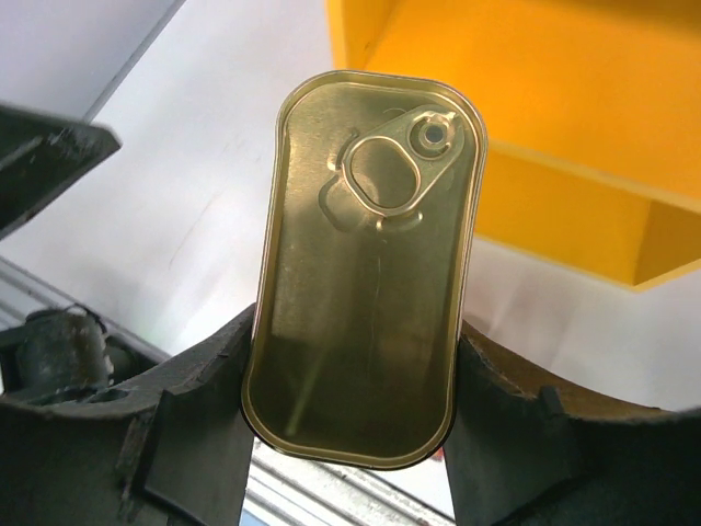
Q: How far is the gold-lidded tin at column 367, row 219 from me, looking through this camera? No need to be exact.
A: 11 centimeters
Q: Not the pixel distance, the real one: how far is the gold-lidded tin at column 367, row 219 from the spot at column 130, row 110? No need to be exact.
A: 61 centimeters
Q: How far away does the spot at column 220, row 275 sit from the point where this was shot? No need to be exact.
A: 51 centimeters
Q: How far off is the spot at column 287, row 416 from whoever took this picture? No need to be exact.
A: 11 centimeters
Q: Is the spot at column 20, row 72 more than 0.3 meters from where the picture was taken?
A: yes
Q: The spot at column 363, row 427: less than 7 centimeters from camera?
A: no
